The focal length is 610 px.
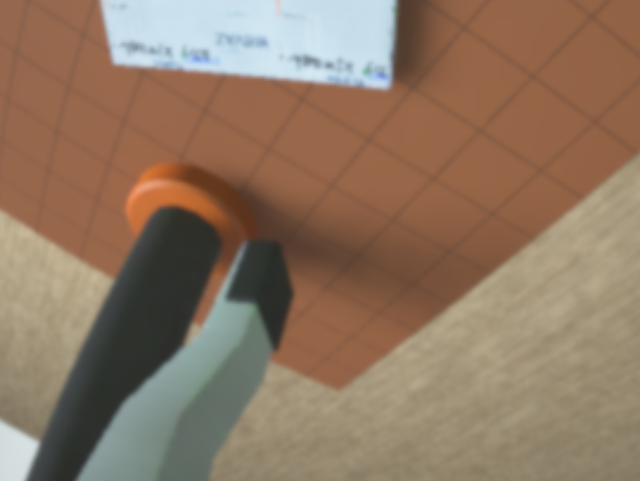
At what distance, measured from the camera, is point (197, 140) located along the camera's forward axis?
1.219 feet

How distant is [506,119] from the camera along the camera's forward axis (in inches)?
12.11

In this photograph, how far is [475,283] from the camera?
0.41 m

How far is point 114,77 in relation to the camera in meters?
0.35

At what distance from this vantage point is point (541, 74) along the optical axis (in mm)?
283

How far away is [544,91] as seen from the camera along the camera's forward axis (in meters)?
0.29

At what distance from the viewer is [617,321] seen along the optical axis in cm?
170.1

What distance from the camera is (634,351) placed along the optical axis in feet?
5.90

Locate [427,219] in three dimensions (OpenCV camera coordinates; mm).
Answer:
(66, -13, 373)

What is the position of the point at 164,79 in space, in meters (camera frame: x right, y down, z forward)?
(-0.093, -0.090, 0.343)

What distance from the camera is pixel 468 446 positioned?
248.9cm
